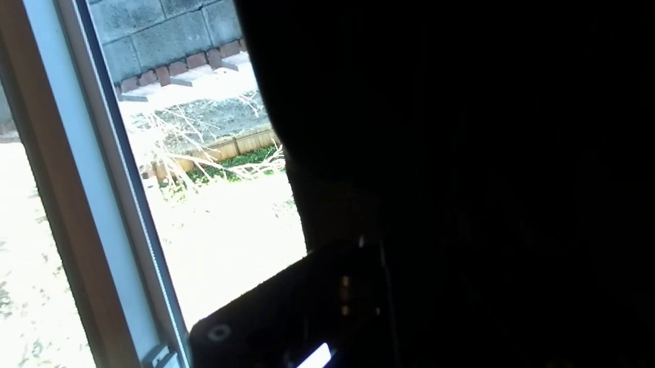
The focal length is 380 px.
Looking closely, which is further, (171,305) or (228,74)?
(228,74)

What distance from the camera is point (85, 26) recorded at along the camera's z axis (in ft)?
1.175

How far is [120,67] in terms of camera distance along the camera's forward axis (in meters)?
2.016

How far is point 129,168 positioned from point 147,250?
8.3 centimetres

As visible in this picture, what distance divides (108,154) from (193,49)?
5.784 feet

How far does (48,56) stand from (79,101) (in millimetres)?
42

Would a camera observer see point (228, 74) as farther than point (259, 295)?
Yes

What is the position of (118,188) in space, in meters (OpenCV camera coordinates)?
(-0.203, 0.003, 0.363)

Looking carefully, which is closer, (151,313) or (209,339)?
(209,339)

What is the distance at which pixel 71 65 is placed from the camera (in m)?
0.347

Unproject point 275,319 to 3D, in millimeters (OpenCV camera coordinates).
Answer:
(-15, 36, 100)

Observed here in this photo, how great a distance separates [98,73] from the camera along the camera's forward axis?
14.19 inches

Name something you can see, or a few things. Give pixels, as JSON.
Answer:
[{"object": "curtain", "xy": [435, 102]}]

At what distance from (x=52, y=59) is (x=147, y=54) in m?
1.885

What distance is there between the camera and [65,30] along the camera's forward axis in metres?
0.349

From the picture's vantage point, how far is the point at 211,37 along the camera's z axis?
1891 mm

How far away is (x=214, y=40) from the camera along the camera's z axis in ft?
6.206

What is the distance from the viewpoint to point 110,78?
0.373 m
